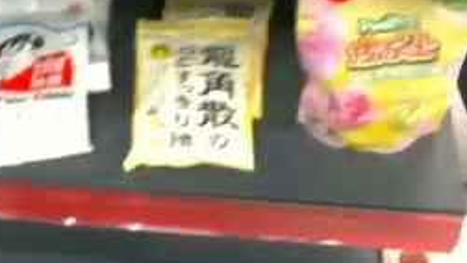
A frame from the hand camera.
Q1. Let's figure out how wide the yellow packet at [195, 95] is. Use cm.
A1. 12.2 centimeters

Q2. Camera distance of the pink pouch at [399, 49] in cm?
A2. 54.5 centimeters

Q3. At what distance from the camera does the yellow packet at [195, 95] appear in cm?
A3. 65.9 centimeters

